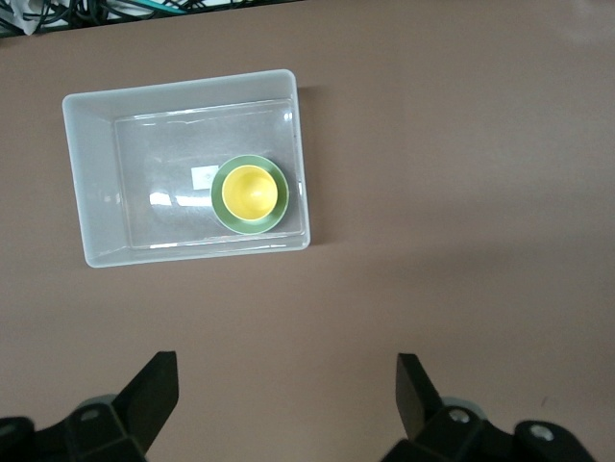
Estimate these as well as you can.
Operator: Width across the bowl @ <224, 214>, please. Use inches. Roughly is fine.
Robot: 5 in, roughly.
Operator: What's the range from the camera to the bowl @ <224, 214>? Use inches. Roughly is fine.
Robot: About 23 in.
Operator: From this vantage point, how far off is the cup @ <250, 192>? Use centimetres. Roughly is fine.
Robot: The camera is 57 cm from the cup @ <250, 192>.
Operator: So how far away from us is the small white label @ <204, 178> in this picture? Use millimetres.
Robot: Close to 610 mm.
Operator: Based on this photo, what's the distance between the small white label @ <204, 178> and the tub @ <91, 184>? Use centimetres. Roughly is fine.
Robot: Best guess: 16 cm.
